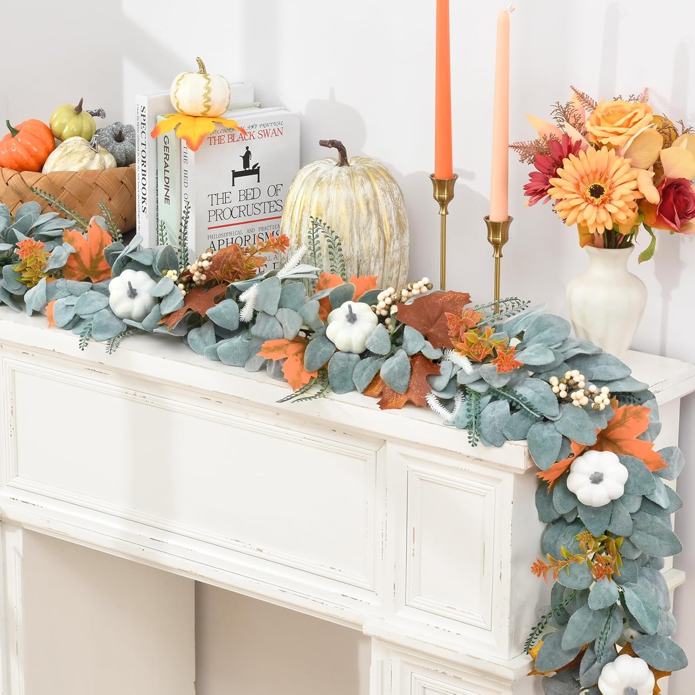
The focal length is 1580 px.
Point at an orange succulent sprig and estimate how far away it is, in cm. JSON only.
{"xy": [589, 554], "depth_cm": 164.0}
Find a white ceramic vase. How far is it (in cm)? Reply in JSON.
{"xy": [607, 300], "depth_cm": 178.3}
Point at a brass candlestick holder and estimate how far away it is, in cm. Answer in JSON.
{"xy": [443, 201], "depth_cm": 188.9}
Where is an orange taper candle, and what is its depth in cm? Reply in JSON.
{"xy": [500, 126], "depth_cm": 179.6}
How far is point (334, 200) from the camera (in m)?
1.923
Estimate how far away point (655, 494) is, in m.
1.644
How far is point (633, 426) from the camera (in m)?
1.638
